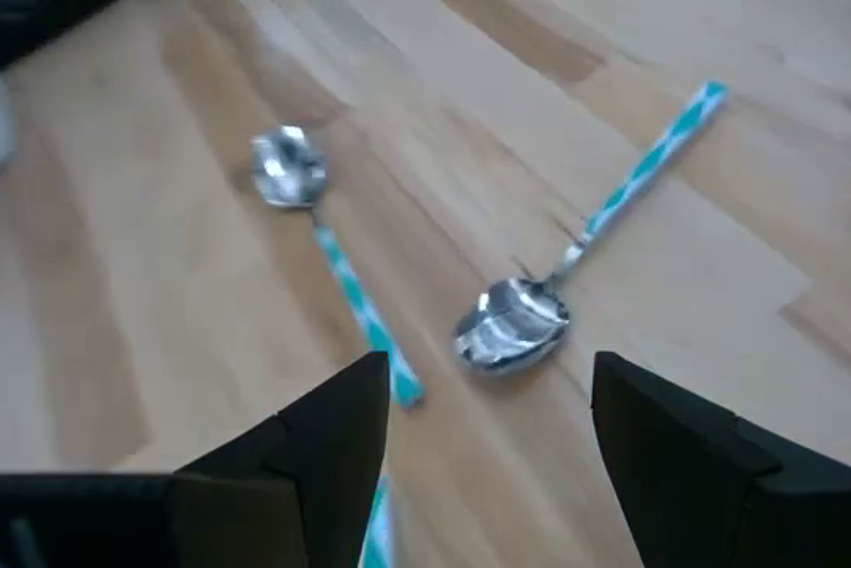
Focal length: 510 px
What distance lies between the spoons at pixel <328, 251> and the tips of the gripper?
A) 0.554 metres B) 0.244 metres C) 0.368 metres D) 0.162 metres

D

